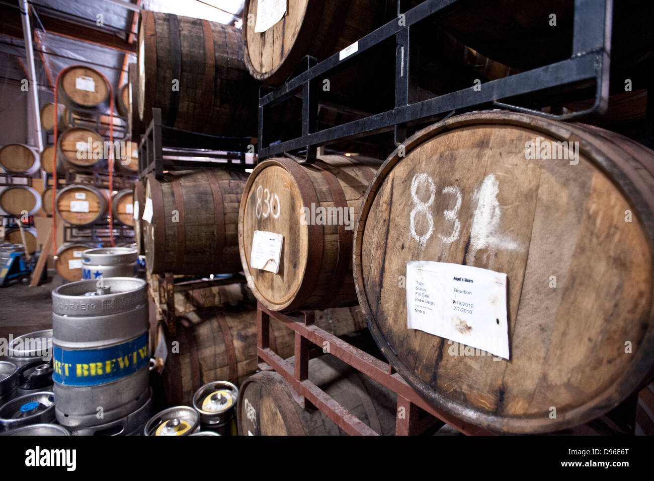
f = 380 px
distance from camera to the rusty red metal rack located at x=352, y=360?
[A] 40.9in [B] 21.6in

A

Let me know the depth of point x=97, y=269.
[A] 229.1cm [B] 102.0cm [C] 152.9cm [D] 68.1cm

A

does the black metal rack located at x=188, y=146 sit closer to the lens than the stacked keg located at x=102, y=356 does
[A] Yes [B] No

B

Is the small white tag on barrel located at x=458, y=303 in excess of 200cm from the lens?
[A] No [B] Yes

A

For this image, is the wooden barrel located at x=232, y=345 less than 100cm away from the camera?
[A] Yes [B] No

B

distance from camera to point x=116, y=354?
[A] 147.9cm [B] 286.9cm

A

